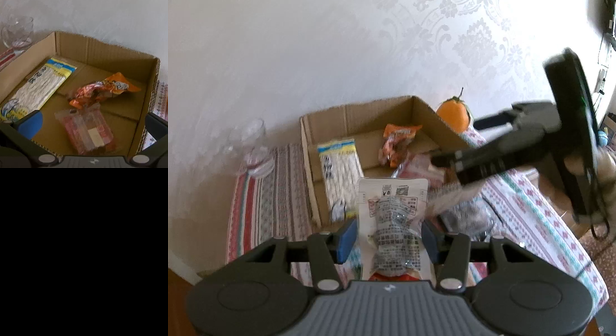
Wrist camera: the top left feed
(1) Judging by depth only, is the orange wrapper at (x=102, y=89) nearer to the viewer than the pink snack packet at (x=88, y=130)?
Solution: No.
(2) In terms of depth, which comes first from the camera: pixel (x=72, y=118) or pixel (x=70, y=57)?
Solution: Pixel (x=72, y=118).
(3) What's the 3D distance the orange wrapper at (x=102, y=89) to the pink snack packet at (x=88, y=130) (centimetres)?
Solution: 9.0 centimeters.
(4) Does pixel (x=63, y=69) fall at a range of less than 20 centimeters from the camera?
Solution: No.
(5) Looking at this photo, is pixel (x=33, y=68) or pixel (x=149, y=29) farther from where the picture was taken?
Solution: Pixel (x=33, y=68).
